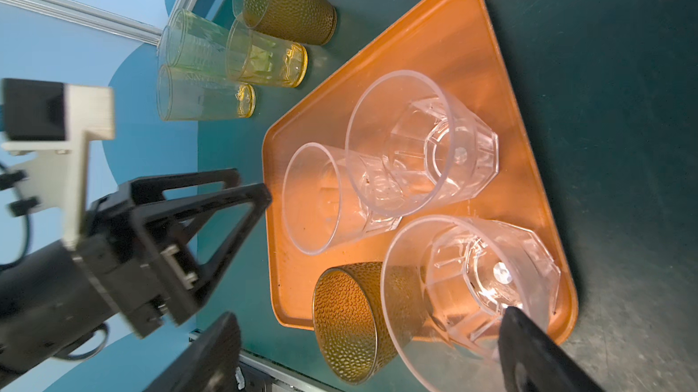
[INFO] claw alignment to the orange tray at (441, 42): right 74 mm / up 50 mm
[INFO] gripper advance to level with the orange tray at (441, 42): 222 mm
